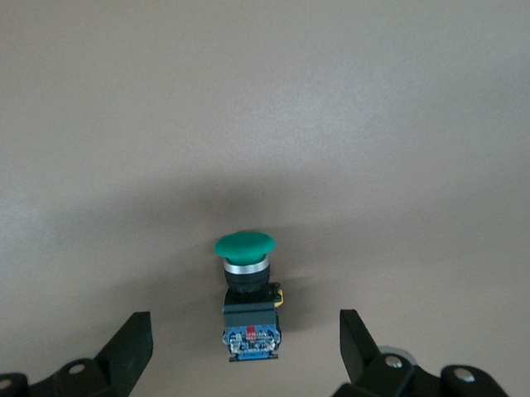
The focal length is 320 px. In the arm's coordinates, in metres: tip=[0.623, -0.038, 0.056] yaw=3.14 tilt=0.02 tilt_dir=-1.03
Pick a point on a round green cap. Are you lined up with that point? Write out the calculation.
Round green cap: pixel (243, 248)
Spot straight below the gripper: (250, 287)
Gap right in the picture ≈ -0.003 m
Gap up in the picture ≈ 0.025 m
Picture right, in the arm's axes = (cos(yaw), sin(yaw)) = (cos(3.14), sin(3.14)) = (-1.000, 0.002)
Picture up, in the arm's axes = (-sin(yaw), cos(yaw)) = (-0.002, -1.000)
Move = gap right * picture right + gap up * picture up = -0.003 * (-1.000, 0.002) + 0.025 * (-0.002, -1.000) = (0.003, -0.025) m
New position = tip + move = (0.623, -0.038) + (0.003, -0.025) = (0.626, -0.063) m
Length of the move = sqrt(0.003^2 + (-0.025)^2) = 0.025 m
Lined up (within 0.02 m)? 0.025 >= 0.02, so no
